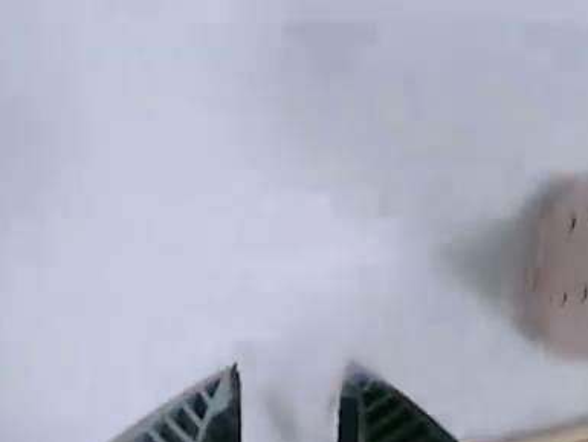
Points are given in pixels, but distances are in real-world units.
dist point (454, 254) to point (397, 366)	5.0 centimeters
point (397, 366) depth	27.2 centimeters
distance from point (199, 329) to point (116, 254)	4.6 centimeters
